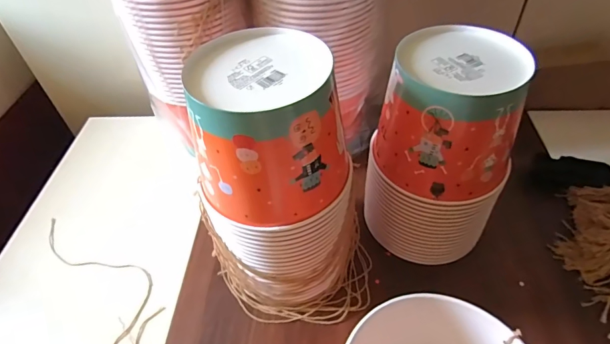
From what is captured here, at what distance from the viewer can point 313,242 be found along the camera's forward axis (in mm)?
425

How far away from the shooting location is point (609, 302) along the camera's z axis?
474 millimetres

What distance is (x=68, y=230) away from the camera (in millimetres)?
617

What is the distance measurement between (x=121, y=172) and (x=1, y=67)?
20.01 inches

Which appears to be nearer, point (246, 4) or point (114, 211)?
point (246, 4)

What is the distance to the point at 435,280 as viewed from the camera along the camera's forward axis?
1.701 feet

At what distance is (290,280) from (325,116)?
209 millimetres

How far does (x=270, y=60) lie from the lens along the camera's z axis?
36.4cm

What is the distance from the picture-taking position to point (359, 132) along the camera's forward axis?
0.636 meters

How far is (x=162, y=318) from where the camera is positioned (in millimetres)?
500

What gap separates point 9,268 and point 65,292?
106 mm

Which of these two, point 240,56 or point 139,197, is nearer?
point 240,56

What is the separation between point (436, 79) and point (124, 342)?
470mm

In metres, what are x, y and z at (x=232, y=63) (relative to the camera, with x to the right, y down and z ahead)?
(-0.067, -0.100, 0.364)

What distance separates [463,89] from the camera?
376 mm

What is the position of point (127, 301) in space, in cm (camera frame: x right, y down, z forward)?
(-23.5, 17.2, 52.0)

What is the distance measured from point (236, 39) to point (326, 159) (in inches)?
5.84

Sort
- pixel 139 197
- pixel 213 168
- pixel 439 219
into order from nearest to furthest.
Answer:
1. pixel 213 168
2. pixel 439 219
3. pixel 139 197

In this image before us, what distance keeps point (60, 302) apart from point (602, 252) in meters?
0.713

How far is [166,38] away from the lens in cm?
51.1

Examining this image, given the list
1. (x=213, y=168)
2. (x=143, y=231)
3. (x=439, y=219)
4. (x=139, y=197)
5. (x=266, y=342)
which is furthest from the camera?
(x=139, y=197)

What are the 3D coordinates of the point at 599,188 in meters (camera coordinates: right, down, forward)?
(0.430, 0.024, 0.574)

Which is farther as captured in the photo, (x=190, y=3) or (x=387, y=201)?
(x=387, y=201)
